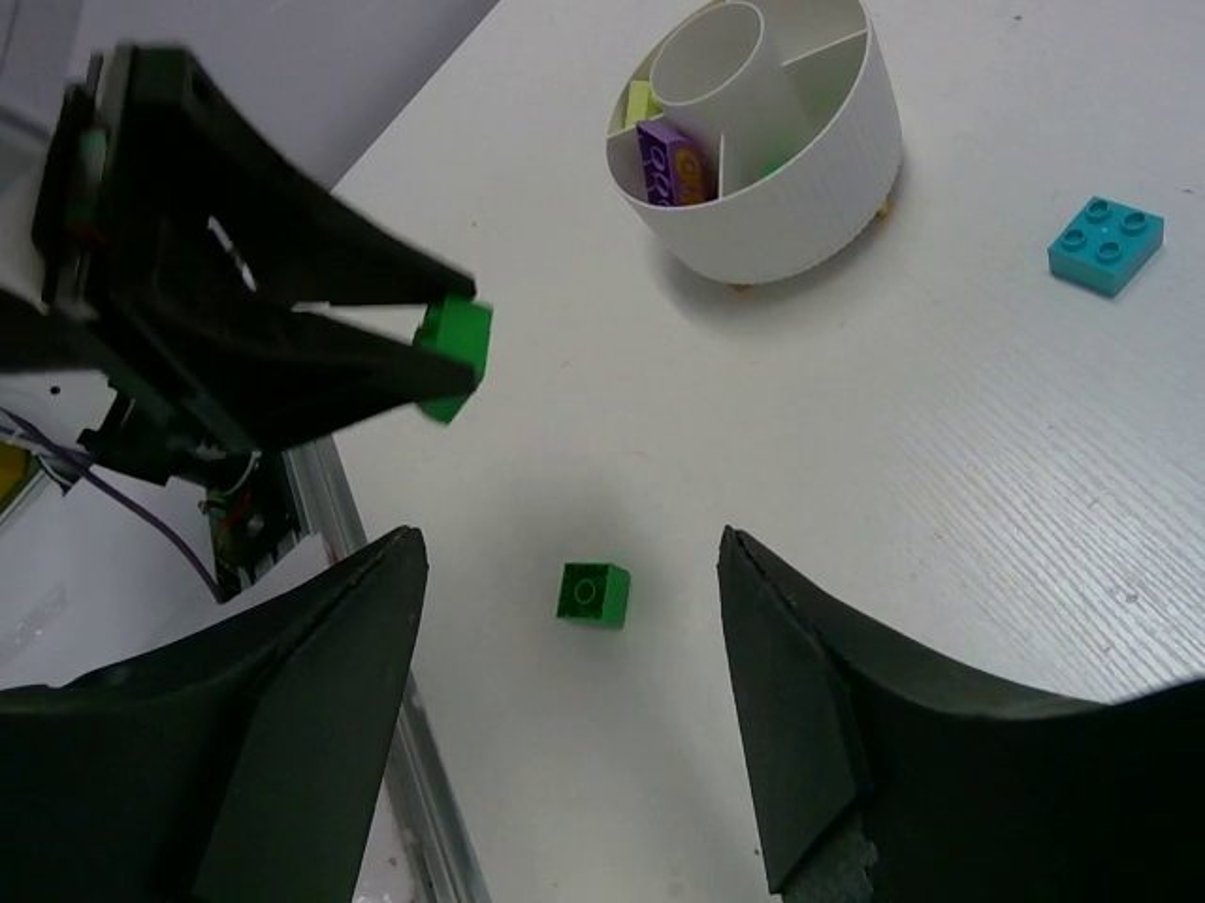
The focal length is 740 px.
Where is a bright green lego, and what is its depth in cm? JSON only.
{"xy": [592, 591], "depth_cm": 41.6}
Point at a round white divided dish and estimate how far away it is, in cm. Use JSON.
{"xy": [776, 83], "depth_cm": 35.9}
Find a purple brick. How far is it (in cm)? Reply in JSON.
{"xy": [674, 170], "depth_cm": 37.8}
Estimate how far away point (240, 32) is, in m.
0.713
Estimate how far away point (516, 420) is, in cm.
51.4
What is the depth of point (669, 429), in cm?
44.0
